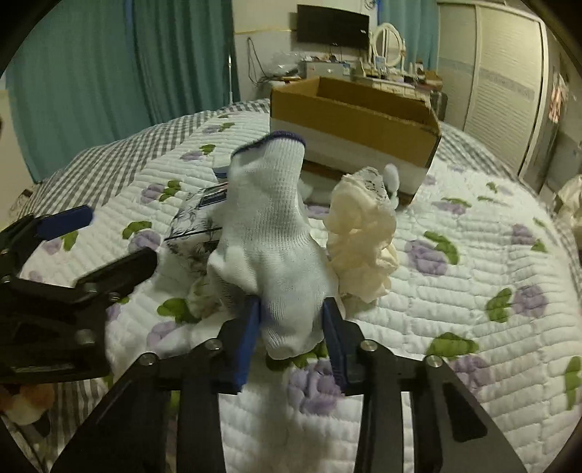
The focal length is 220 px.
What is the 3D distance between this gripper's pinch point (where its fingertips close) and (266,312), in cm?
2.3

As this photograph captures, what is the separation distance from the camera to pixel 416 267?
176mm

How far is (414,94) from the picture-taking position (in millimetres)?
1547

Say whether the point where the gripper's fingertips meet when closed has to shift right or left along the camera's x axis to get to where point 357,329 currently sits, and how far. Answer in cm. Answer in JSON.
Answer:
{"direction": "right", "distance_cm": 2.8}

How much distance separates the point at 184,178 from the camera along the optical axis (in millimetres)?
301

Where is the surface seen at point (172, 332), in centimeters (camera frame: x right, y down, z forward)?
(-9.9, 7.4, 15.9)

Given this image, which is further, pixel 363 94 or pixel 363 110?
pixel 363 94

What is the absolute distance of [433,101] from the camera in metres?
1.601

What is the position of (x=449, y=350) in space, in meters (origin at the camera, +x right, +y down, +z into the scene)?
(0.123, 0.082, 0.127)

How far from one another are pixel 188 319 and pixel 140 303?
0.198ft

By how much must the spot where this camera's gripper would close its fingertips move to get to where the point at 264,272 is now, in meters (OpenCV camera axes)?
(-0.014, -0.022, -0.014)

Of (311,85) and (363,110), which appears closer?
(363,110)

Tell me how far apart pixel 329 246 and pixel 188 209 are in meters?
0.127

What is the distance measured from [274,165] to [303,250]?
0.051 metres

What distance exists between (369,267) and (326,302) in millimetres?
35

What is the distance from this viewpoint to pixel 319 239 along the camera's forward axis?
0.211 metres

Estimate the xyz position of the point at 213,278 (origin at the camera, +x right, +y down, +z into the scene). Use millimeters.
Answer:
(-45, 21, 126)

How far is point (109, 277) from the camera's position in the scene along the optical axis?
7.9cm

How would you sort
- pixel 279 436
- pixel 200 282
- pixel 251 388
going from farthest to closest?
pixel 200 282 → pixel 251 388 → pixel 279 436

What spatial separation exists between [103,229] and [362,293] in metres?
0.335

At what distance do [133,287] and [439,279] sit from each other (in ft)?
0.732

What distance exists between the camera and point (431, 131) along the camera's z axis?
0.186 m

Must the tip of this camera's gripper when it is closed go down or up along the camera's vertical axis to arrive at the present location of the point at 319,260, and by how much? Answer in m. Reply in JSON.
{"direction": "up", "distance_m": 0.027}

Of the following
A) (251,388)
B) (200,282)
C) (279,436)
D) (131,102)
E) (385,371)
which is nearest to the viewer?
(385,371)

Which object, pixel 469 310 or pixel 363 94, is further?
pixel 363 94

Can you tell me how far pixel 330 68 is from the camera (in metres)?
1.392

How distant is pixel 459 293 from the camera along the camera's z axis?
15.4 cm
